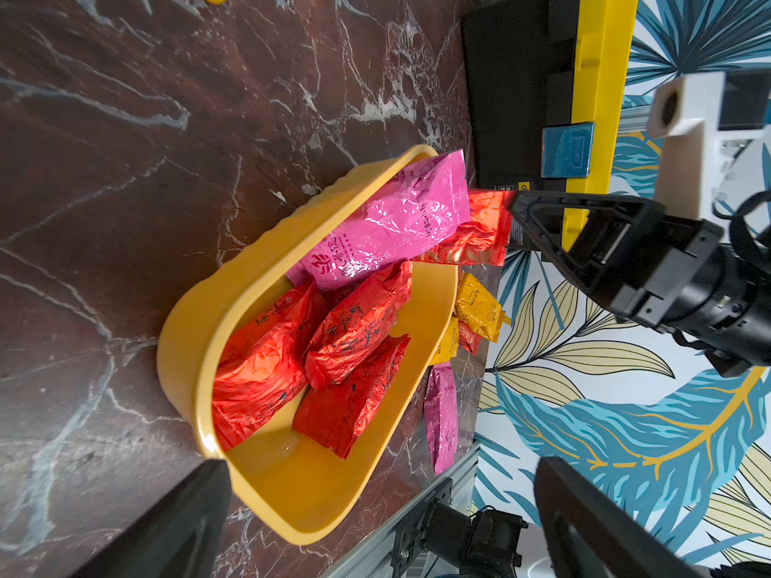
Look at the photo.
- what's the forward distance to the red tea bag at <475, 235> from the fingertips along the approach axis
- 17.5 cm
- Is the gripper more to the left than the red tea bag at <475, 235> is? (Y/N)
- Y
